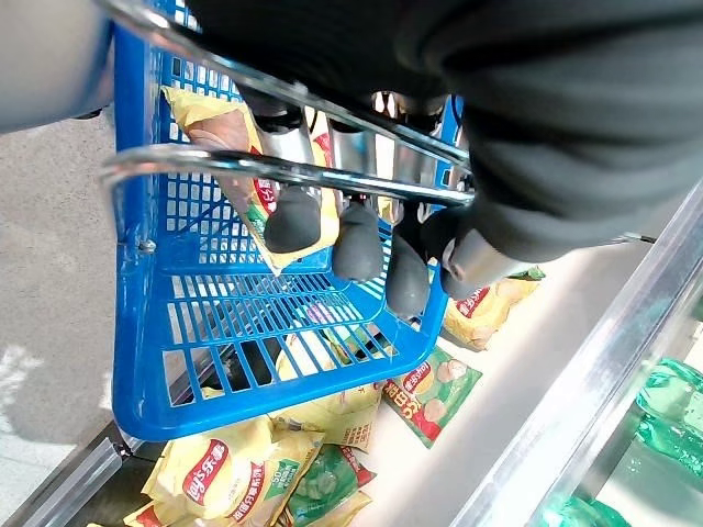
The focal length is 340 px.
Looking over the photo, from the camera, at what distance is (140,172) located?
0.09 m

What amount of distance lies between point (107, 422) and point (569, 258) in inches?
32.43

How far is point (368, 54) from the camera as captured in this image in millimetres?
65

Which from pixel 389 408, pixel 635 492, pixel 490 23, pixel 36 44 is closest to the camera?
pixel 490 23

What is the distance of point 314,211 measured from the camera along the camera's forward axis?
12.5 centimetres

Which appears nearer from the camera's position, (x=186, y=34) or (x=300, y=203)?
(x=186, y=34)

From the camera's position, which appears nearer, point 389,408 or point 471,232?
point 471,232

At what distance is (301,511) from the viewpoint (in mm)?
530

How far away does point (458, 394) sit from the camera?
1.867 ft

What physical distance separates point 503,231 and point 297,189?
0.244 ft

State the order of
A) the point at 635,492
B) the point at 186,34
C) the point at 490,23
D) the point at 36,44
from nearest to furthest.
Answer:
the point at 490,23 < the point at 186,34 < the point at 36,44 < the point at 635,492

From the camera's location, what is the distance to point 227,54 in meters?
0.07

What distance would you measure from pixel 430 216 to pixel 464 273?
0.03 m

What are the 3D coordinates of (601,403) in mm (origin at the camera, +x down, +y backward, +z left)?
(98, -282, -198)

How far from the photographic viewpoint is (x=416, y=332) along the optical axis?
340 mm

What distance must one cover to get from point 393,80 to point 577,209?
4.6cm

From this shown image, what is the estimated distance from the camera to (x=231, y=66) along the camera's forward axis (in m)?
0.07

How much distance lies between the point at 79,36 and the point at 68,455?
62.9cm

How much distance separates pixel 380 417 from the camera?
2.011ft

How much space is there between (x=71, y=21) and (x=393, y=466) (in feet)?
2.02

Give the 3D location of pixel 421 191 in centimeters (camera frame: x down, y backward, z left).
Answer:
(-3.1, -11.5, -2.1)

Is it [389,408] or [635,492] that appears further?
[389,408]

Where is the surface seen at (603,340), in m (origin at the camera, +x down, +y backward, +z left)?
(0.050, -0.298, -0.211)
